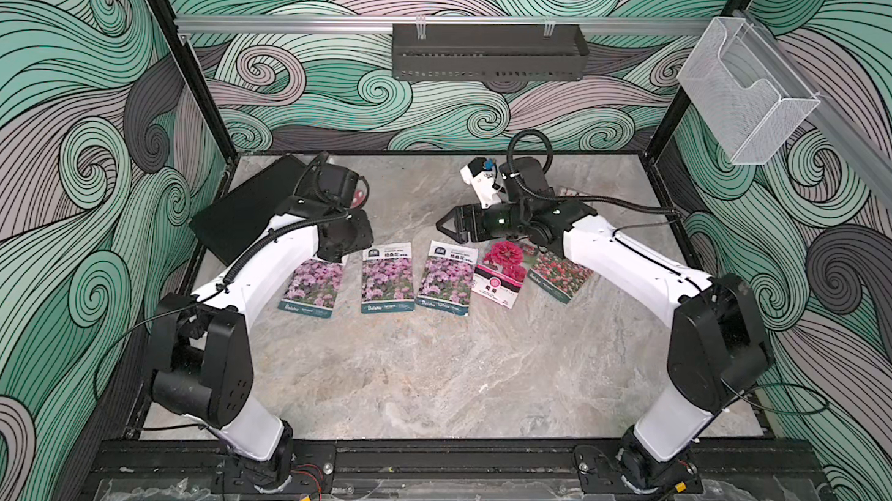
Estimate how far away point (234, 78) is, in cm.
109.3
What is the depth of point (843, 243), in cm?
72.1
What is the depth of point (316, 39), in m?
1.028
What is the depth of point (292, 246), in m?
0.566
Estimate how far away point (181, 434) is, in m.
0.787
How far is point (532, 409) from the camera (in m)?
0.813
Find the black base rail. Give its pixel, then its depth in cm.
(116, 468), 75.5 cm
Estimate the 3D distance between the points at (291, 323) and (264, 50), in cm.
61.8
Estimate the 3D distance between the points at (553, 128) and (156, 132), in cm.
97.0
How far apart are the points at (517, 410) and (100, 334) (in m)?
0.751
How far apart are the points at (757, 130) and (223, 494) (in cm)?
107.8
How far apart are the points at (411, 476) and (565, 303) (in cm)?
44.8
